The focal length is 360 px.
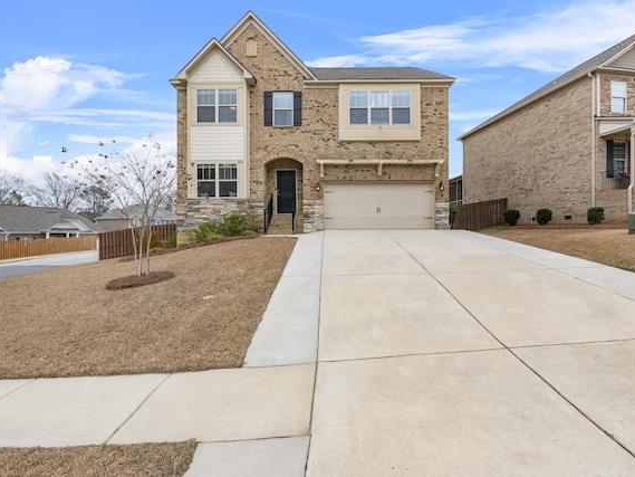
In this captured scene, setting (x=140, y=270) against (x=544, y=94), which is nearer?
(x=140, y=270)

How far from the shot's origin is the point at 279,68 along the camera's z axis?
15873mm

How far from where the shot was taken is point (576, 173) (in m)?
15.9

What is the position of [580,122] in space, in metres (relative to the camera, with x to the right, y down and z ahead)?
(11.80, -5.21, 15.76)

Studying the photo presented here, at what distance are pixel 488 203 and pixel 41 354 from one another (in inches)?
784

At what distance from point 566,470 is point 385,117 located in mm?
14898

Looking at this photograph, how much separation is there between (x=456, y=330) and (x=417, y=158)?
11.8 metres

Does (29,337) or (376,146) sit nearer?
(29,337)

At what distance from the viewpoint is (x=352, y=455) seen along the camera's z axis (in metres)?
2.66

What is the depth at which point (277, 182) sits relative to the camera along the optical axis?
16.7 metres

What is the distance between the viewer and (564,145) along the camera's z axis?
1661 centimetres

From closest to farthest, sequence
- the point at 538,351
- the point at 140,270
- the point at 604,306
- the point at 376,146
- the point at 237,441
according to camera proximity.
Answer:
1. the point at 237,441
2. the point at 538,351
3. the point at 604,306
4. the point at 140,270
5. the point at 376,146

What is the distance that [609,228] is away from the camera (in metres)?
13.0

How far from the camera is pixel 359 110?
1563 centimetres

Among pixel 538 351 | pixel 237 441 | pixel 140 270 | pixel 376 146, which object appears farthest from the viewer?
pixel 376 146

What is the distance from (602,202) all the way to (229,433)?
1767cm

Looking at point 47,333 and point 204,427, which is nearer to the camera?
point 204,427

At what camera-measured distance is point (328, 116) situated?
15739 mm

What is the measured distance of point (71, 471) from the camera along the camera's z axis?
2.62 metres

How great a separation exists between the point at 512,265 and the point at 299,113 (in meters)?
11.2

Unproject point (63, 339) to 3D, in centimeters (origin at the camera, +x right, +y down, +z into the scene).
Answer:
(-374, 148, 542)

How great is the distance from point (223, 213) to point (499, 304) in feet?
39.6

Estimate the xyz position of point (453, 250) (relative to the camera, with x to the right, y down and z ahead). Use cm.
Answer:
(385, 34, 1004)
